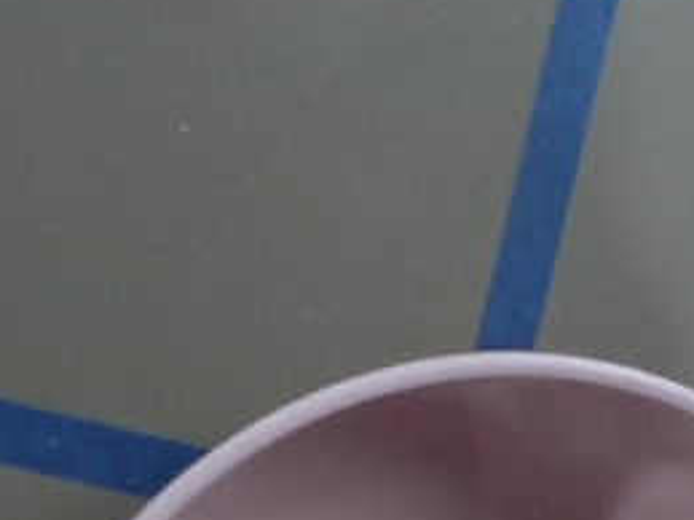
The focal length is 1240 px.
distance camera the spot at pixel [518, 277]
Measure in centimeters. 21.2 centimeters
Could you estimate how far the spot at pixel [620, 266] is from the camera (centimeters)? 21.3 centimeters
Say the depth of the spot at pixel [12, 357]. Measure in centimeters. 20.6 centimeters
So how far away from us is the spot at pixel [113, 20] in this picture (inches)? 8.0 inches
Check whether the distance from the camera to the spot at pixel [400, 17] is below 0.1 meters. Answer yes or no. No
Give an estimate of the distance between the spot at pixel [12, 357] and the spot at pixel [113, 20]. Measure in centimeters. 5.7 centimeters
